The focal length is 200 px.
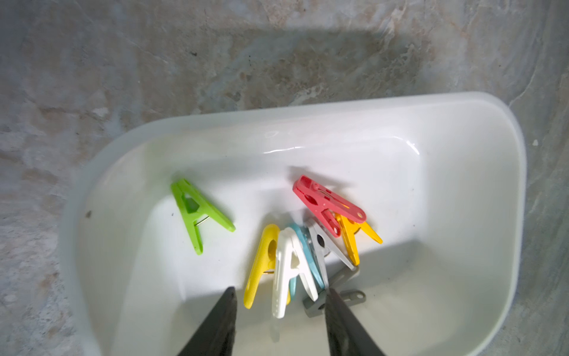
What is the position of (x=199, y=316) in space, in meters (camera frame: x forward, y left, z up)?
(0.154, 0.063, -0.097)

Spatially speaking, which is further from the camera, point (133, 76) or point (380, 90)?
point (380, 90)

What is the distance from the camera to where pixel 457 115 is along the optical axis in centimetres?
13.6

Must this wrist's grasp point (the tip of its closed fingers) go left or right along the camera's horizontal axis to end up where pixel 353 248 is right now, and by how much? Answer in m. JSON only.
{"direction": "right", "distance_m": 0.060}

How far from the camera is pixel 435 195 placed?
18.7 cm

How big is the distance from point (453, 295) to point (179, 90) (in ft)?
0.86

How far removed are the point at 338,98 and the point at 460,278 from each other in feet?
0.58

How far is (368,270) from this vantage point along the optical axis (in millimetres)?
184

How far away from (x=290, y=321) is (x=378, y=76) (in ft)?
0.67

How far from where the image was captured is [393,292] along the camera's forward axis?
0.599 feet

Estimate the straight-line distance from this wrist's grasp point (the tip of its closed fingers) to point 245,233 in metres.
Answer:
0.07

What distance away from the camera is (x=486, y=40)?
186mm

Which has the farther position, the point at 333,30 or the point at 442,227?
the point at 442,227

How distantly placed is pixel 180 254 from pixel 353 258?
138 mm

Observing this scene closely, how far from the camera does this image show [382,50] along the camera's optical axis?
0.16 meters

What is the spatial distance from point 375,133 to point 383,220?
0.242ft

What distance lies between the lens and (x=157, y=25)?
0.13 meters

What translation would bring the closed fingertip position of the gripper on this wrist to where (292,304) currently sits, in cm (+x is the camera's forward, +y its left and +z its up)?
(7.4, -1.0, -4.7)

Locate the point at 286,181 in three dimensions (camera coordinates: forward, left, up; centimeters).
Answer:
(15.6, -0.5, 0.0)

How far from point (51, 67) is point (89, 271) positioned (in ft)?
0.39

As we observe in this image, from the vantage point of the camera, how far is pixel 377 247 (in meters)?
0.18

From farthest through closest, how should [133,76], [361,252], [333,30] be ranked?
[361,252]
[333,30]
[133,76]

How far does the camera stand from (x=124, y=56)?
4.90 inches

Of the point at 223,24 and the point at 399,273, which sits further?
the point at 399,273

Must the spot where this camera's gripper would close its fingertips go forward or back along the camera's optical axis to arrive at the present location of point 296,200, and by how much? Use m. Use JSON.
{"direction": "forward", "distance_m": 0.065}

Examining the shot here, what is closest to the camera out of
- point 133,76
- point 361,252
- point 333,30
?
point 133,76

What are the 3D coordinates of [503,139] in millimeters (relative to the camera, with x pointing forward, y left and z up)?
(130, -146, 26)
